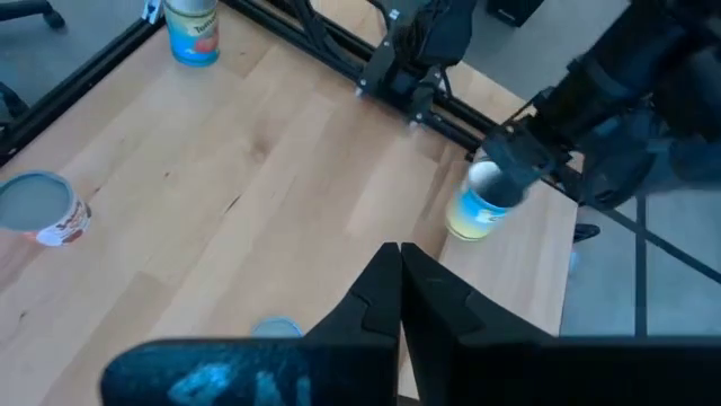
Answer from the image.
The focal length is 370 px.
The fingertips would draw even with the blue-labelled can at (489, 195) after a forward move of 277 millimeters.
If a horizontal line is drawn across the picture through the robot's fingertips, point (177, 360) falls below it.
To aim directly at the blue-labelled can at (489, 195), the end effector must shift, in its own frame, down.
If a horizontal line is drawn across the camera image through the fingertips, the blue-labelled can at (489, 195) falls above it.
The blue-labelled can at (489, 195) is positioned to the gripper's right.
